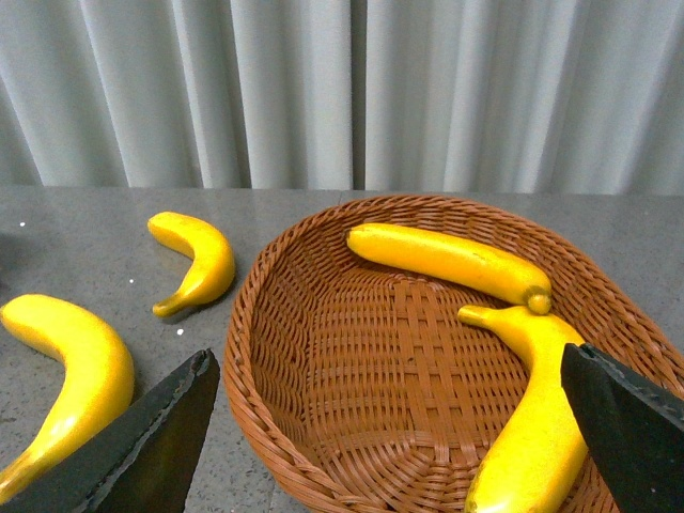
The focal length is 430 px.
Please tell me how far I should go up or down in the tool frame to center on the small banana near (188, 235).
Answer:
Down: 0.124 meters
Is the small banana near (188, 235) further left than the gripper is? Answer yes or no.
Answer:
Yes
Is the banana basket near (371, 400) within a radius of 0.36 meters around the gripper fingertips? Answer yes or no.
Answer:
Yes
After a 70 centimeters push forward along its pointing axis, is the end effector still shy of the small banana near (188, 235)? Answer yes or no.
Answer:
No
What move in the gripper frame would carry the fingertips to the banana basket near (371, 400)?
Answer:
Right: 0.011 meters, then down: 0.147 meters, then forward: 0.119 meters
